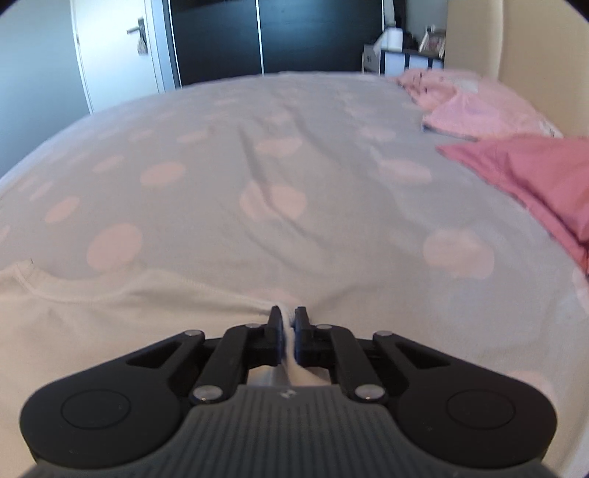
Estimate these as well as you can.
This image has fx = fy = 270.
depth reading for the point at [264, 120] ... 50 centimeters.
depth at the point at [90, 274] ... 21 centimeters.
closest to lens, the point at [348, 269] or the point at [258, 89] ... The point at [348, 269].
